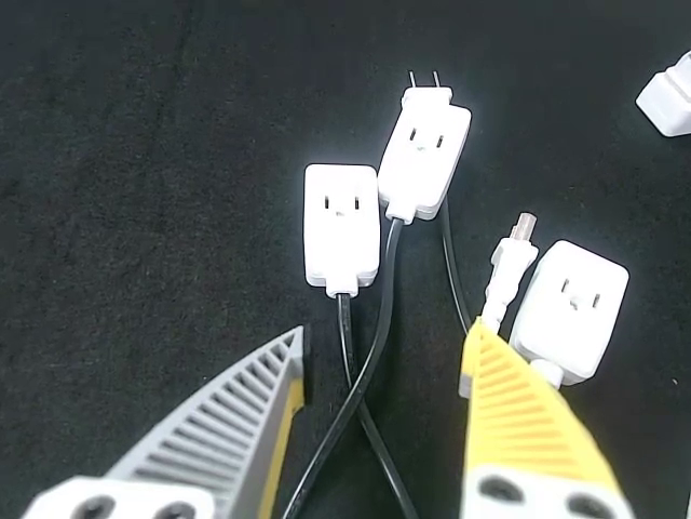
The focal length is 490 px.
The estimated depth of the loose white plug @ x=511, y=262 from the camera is 19.0 cm.
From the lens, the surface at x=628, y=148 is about 24.7 cm away.
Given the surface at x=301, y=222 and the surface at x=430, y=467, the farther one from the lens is the surface at x=301, y=222.
